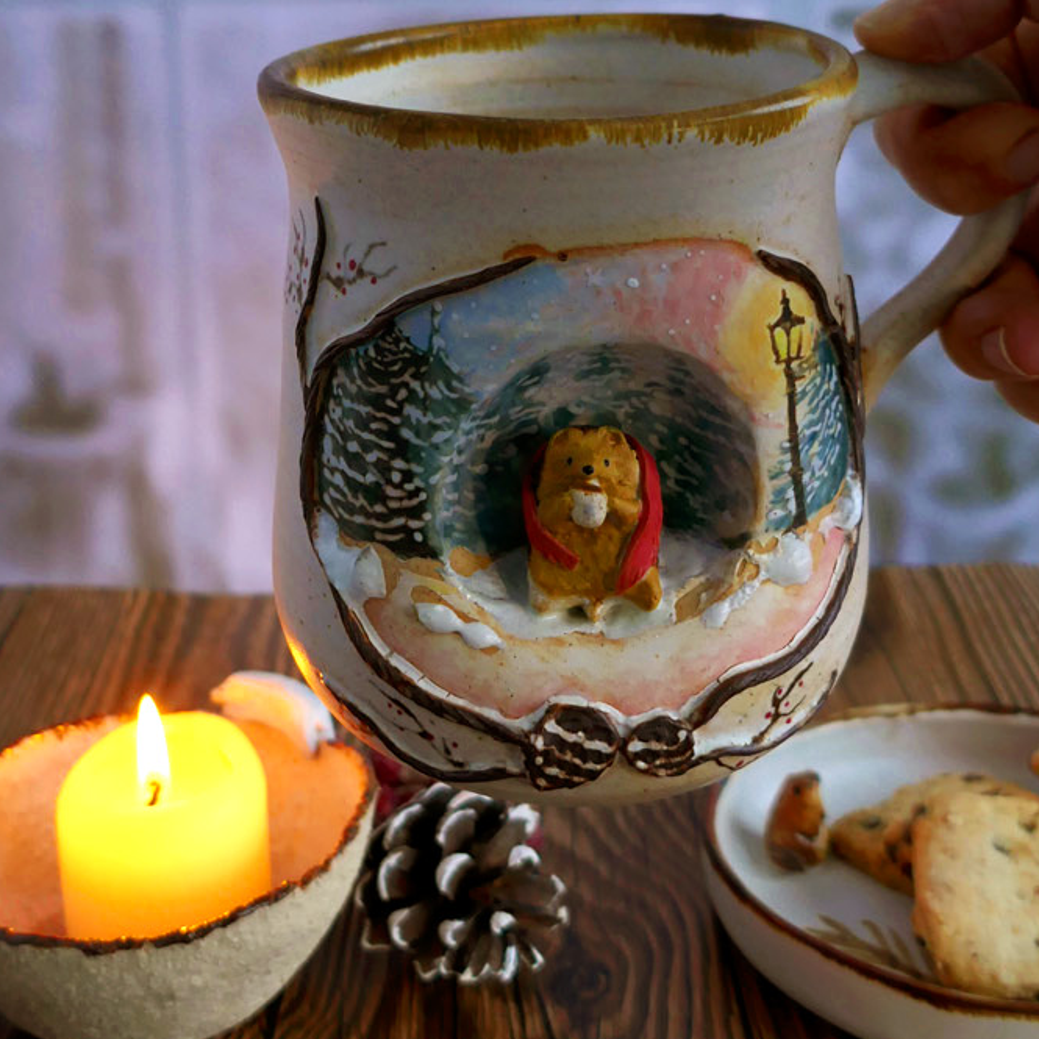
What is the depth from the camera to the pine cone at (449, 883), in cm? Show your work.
Opposite edges: (357, 886), (566, 887)
Actual size across the view ~ 4.8 cm
Apparent size = sqrt((566 - 357)**2 + (887 - 886)**2) = 209 px
Focal length ~ 1540 px
Distance from the camera = focal length * actual size / apparent size = 1540 * 4.8 / 209 = 35.4 cm
